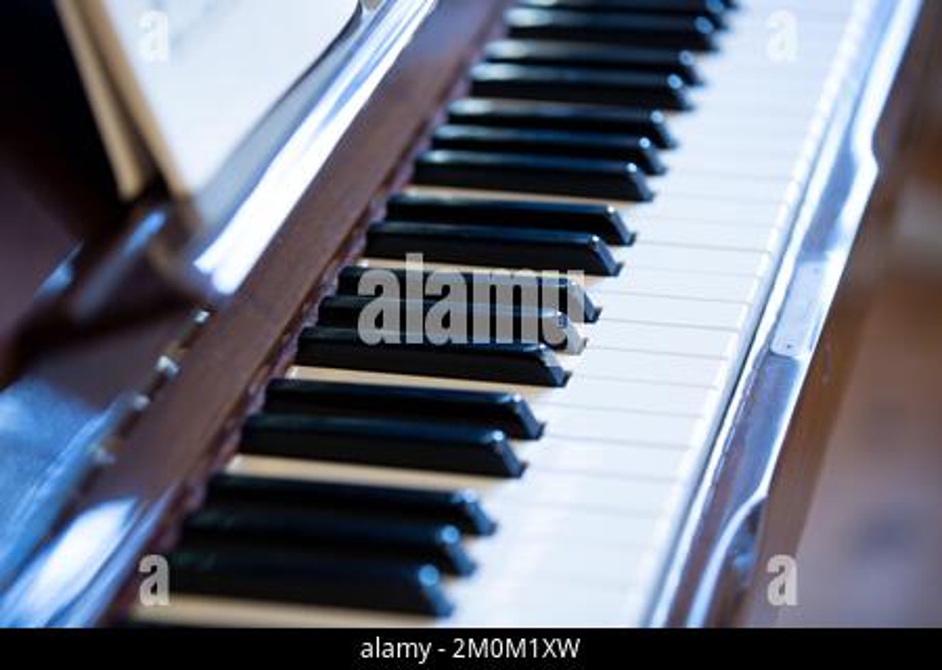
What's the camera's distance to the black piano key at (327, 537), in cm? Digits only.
82.6
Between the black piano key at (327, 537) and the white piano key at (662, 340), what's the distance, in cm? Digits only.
16.1
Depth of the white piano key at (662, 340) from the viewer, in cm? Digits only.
92.9
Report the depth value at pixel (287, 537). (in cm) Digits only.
82.8
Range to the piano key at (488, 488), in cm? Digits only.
85.7
